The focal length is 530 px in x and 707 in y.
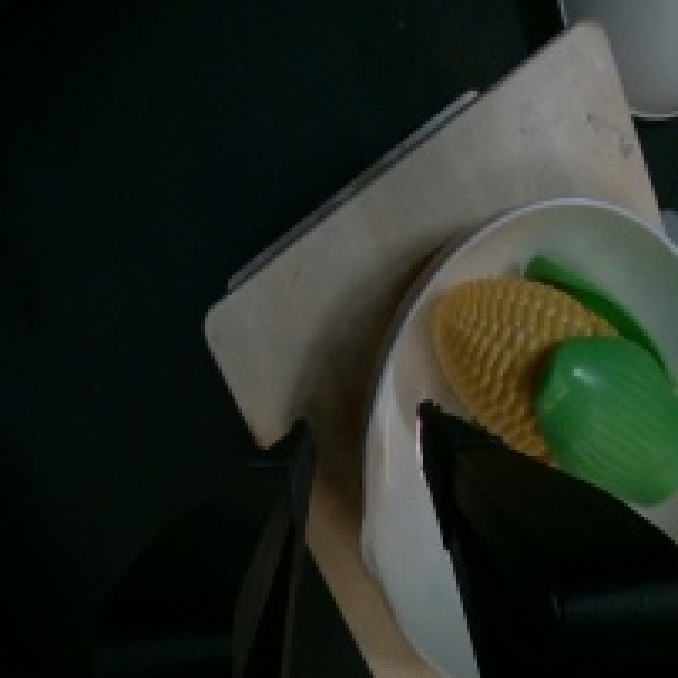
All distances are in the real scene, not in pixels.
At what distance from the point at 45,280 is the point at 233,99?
4.45 inches

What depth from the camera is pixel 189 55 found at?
25.6 cm

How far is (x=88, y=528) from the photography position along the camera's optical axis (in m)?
0.276

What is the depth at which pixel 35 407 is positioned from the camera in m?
0.267

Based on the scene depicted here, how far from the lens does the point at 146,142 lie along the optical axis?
0.258 m

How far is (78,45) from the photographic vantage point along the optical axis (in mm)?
249

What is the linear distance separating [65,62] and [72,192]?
0.045 m

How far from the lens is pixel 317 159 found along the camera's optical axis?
26.9 centimetres

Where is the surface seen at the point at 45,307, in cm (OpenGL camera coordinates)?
(-14.4, 1.2, -26.1)

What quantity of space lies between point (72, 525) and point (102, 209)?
0.124m

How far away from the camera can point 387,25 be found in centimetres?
26.6

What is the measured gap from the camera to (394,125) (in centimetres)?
27.2

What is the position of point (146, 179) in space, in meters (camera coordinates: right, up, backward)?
(-0.094, 0.058, -0.260)

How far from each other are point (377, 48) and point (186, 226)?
0.385 feet

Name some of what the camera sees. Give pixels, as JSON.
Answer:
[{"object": "white dish", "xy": [394, 495]}]
